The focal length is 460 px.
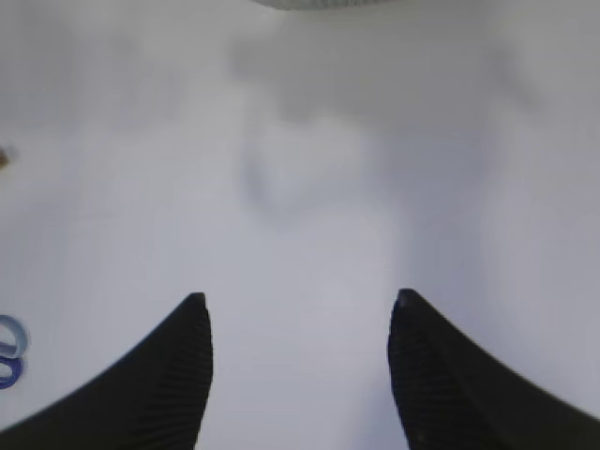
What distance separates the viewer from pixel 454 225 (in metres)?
0.284

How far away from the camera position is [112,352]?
32.4cm

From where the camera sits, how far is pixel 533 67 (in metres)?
0.268

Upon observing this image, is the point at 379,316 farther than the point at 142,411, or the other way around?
the point at 379,316

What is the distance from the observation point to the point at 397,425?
0.305 m

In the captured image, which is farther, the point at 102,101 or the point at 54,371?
the point at 54,371

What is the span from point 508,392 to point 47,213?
1.049ft

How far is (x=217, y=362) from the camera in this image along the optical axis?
0.315m

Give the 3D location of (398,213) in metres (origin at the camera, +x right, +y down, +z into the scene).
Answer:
(0.061, 0.004, 0.287)

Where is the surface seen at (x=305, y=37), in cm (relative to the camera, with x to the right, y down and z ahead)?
(0.2, -10.4, 28.2)

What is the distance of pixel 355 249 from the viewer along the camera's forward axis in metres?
0.293

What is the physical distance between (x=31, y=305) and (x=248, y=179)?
0.182 meters

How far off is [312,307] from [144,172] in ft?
0.466

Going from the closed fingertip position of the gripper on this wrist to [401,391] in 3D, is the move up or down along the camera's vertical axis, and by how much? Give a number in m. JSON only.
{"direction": "down", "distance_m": 0.018}

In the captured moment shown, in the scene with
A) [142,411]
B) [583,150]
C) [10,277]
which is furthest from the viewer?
[10,277]

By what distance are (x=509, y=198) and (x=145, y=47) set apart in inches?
9.64

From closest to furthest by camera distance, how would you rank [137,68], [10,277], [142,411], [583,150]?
[142,411], [583,150], [137,68], [10,277]

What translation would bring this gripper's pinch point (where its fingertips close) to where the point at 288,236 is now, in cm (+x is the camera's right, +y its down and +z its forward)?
(-0.8, -0.7, 17.7)

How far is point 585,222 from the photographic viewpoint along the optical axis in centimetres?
27.4

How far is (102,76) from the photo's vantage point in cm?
30.1

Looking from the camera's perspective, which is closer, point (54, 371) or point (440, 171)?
point (440, 171)

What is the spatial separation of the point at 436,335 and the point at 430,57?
0.721 feet

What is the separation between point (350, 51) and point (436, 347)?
0.743ft

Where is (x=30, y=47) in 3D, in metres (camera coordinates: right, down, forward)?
(-0.178, -0.105, 0.304)

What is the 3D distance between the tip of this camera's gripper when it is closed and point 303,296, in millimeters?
183

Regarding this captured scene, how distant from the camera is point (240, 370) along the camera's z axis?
314 millimetres

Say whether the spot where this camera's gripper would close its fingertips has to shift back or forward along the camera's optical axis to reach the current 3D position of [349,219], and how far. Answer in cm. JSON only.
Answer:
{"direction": "forward", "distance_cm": 17.1}
